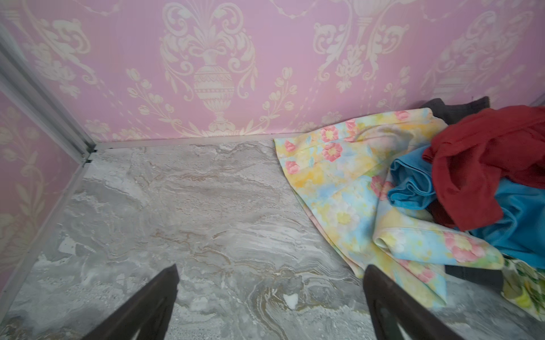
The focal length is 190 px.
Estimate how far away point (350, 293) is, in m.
0.279
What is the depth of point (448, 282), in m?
0.295
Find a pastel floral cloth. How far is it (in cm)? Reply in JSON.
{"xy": [335, 161], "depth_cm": 40.1}
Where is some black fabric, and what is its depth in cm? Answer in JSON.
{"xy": [489, 278], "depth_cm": 27.0}
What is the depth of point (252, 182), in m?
0.391
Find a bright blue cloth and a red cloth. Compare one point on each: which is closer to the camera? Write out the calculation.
Bright blue cloth: at (413, 195), depth ≈ 30.1 cm
Red cloth: at (489, 148), depth ≈ 26.3 cm
Comparison: 26.3 < 30.1
Answer: red cloth
